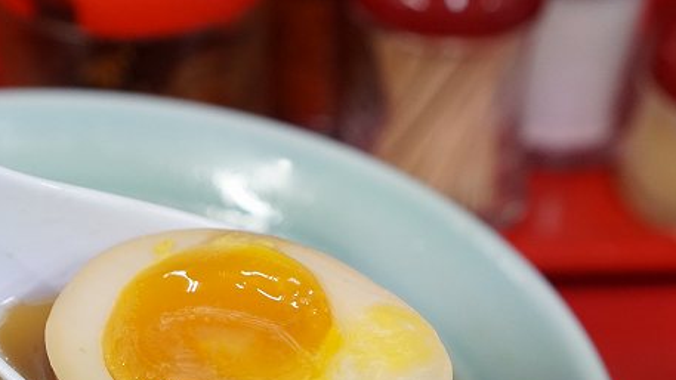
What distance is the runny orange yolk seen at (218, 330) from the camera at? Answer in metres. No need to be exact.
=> 0.24 metres
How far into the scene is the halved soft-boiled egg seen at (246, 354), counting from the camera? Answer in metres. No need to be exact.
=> 0.24 metres
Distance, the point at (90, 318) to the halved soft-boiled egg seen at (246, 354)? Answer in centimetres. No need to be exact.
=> 2 centimetres
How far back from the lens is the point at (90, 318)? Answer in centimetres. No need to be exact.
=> 24 centimetres
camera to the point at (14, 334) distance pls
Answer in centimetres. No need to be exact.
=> 25 centimetres
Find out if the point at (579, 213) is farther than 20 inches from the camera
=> no
